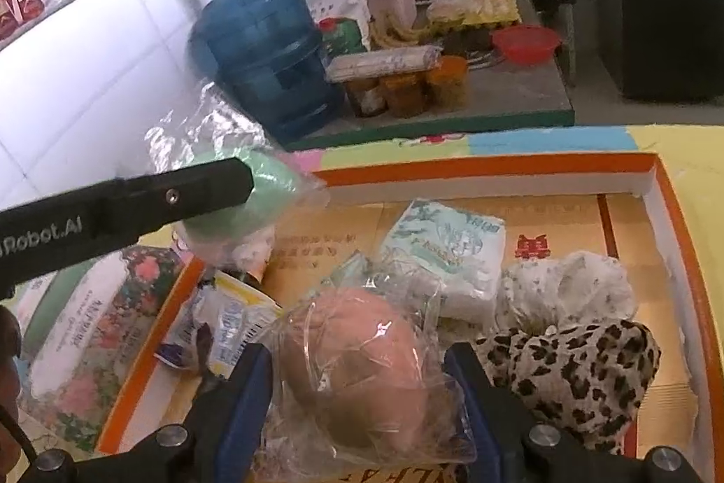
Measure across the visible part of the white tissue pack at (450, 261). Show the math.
Real size ≈ 5.7 cm
Edge pixels: (381, 245), (501, 274)
Apparent size = √((501 − 381)² + (274 − 245)²) = 123 px
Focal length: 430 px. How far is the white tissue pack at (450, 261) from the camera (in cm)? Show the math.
Distance = focal length × real size ÷ apparent size = 430 × 5.7 ÷ 123 = 19.9 cm
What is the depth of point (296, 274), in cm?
28.0
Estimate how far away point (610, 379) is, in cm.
12.4
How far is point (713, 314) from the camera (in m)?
0.139
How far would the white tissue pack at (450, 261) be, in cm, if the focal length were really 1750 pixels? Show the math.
Distance = focal length × real size ÷ apparent size = 1750 × 5.7 ÷ 123 = 81.1 cm
